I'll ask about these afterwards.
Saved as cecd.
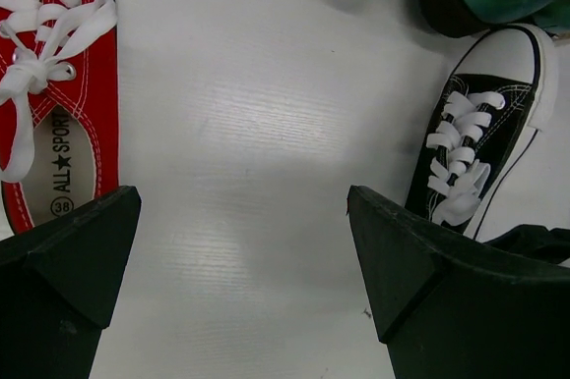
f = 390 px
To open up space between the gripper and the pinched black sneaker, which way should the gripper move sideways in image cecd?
Left.
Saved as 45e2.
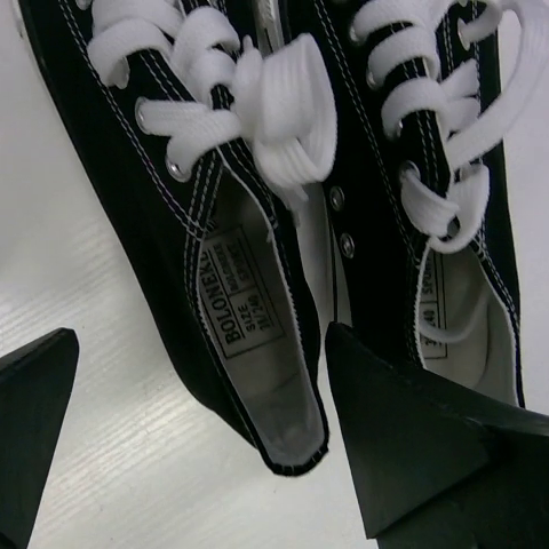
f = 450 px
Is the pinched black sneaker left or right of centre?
Left.
